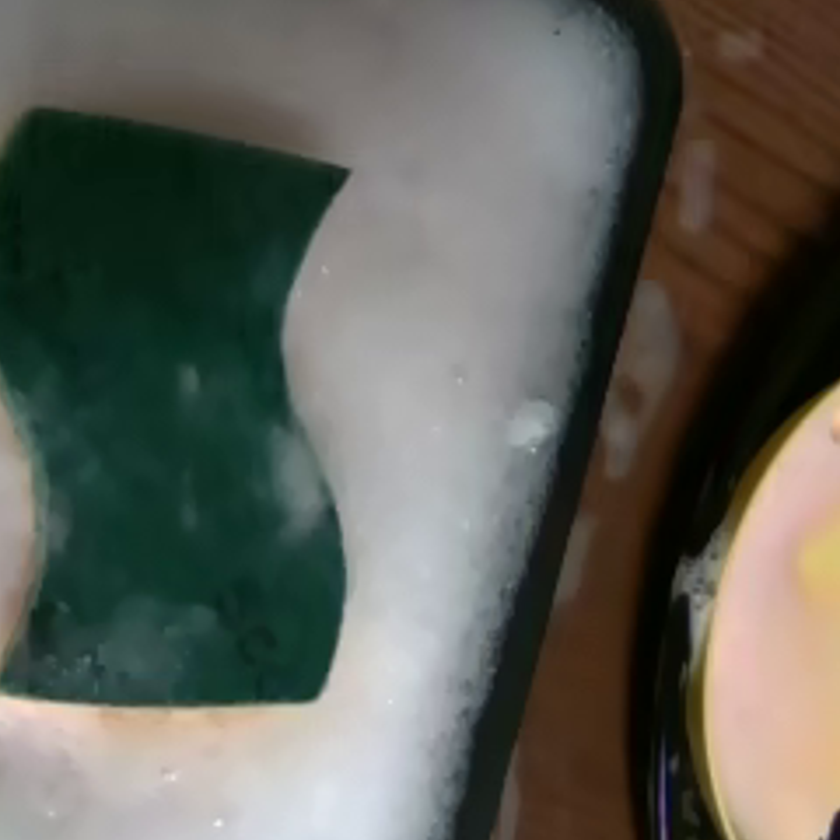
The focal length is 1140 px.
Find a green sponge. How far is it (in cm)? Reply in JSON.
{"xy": [141, 229], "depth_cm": 22.0}
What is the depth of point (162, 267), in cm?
22.2
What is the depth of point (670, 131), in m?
0.267
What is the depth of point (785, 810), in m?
0.325
